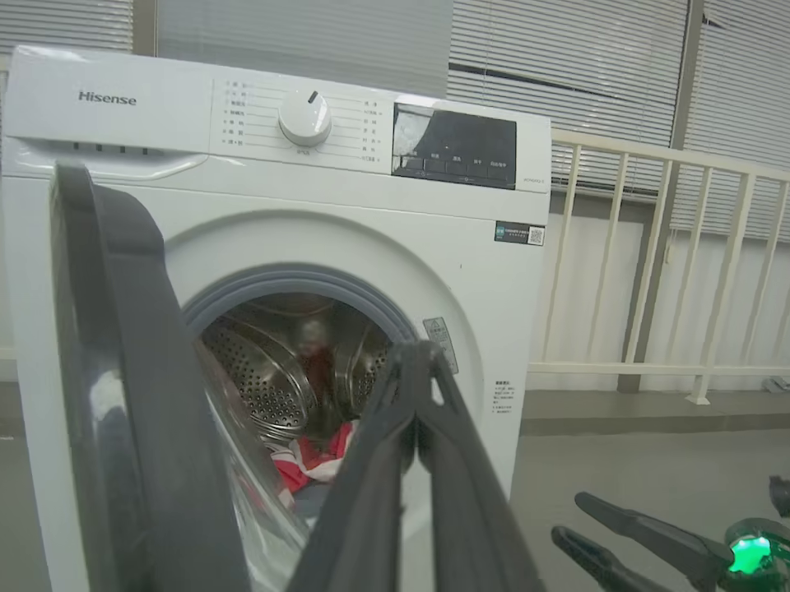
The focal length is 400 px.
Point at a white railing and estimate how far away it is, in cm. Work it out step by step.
Location: (704, 368)
Edges: (726, 375), (761, 166)
Size in the image = sqrt((761 - 726)^2 + (375 - 166)^2) = 212 px
Real size ≈ 88.3 cm
Distance from the camera = focal length * real size / size in the image = 400 * 88.3 / 212 = 166.6 cm
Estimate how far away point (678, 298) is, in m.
1.682
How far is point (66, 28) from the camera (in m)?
1.134
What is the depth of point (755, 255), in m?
1.687
